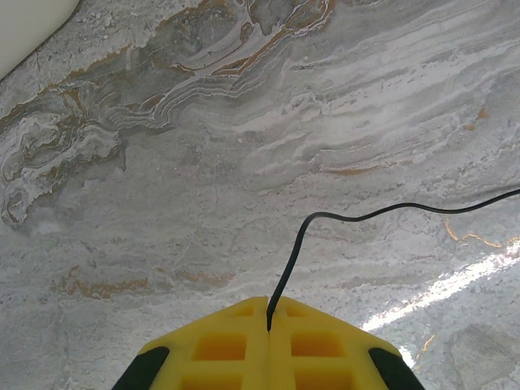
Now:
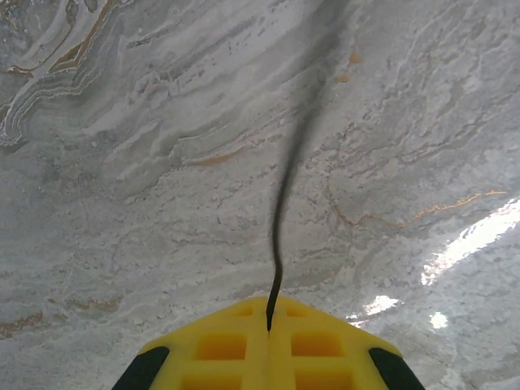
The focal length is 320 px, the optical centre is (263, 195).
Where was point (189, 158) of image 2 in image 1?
[327, 167]
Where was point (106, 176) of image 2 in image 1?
[244, 169]
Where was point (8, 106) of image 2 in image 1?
[163, 95]
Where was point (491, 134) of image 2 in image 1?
out of view
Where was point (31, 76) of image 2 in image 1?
[192, 75]
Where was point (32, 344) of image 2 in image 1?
[130, 306]
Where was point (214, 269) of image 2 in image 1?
[330, 260]
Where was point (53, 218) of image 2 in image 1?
[181, 197]
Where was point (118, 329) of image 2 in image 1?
[222, 302]
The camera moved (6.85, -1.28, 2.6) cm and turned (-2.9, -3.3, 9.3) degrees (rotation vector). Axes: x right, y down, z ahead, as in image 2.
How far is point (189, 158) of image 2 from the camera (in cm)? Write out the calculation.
Match in image 1: (327, 167)
Lens distortion: small
Corrected for the turn = (327, 167) rotated by (2.9, 3.3, -9.3) degrees = (340, 138)
Disparity in x = 340 - 189 = 151 px
Pixels from centre = 340 - 263 = 77 px
Depth = (focal length × move right - pixels from centre × move ahead) / disparity = (320 × 6.85 - 77 × 2.6) / 151 = (2192 - 200.2) / 151 = 1991.8 / 151 = 13.2 cm
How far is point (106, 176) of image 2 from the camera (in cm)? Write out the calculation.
Match in image 1: (244, 169)
Lens distortion: small
Corrected for the turn = (244, 169) rotated by (2.9, 3.3, -9.3) degrees = (257, 155)
Disparity in x = 257 - 106 = 151 px
Pixels from centre = 257 - 263 = -6 px
Depth = (focal length × move right - pixels from centre × move ahead) / disparity = (320 × 6.85 - (-6) × 2.6) / 151 = (2192 - (-15.6)) / 151 = 2207.6 / 151 = 14.6 cm
